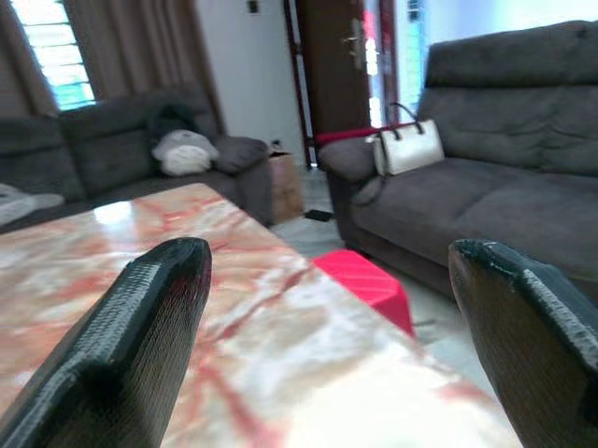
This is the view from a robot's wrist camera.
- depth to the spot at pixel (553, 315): 6.3 cm
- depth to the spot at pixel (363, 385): 27.0 cm
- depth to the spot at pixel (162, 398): 7.0 cm
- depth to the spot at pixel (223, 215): 62.8 cm
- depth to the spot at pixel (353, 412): 25.1 cm
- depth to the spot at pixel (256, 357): 31.1 cm
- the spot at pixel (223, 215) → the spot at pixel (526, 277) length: 58.3 cm
